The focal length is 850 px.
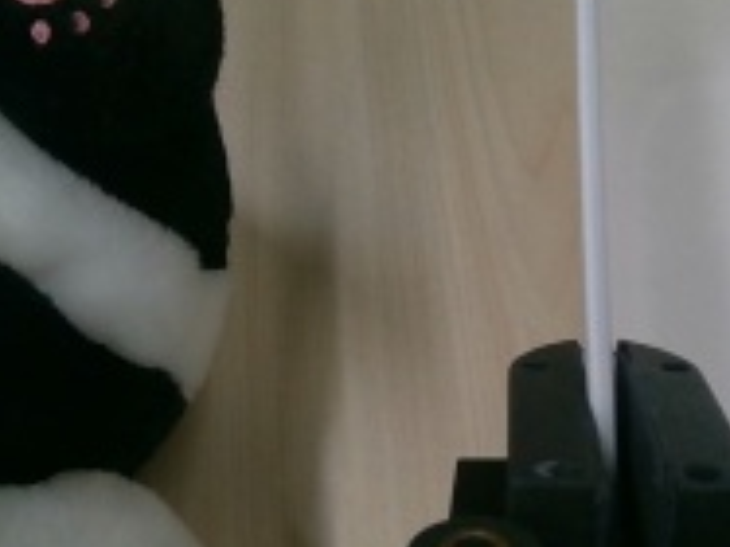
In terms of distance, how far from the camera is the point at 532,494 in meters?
0.07

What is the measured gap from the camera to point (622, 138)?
246mm

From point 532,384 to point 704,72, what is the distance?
184mm

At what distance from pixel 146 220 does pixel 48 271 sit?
23mm

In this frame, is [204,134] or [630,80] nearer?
[204,134]

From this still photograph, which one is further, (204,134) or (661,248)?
(661,248)

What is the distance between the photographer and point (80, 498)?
0.17 m

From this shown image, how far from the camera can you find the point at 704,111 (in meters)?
0.24

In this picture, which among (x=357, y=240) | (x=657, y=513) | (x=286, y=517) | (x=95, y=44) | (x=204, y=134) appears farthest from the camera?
(x=357, y=240)

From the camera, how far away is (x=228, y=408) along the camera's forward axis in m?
0.25

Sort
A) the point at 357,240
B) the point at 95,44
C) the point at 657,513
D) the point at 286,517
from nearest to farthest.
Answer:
the point at 657,513 < the point at 95,44 < the point at 286,517 < the point at 357,240

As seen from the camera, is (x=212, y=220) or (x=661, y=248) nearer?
(x=212, y=220)

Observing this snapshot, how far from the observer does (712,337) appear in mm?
221

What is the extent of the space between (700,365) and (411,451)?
0.271 feet

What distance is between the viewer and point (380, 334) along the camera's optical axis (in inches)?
9.63

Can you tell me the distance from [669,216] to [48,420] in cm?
16.6

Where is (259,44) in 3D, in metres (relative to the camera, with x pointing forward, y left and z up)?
(0.285, 0.031, 0.072)

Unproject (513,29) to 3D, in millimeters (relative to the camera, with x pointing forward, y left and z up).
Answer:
(270, -47, 77)

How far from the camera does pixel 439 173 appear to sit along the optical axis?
0.847 ft

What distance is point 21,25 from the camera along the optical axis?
0.16 metres

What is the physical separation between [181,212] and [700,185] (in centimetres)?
14.2

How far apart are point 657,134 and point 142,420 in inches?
6.32

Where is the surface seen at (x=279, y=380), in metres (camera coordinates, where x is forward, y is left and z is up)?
(0.246, 0.023, -0.031)
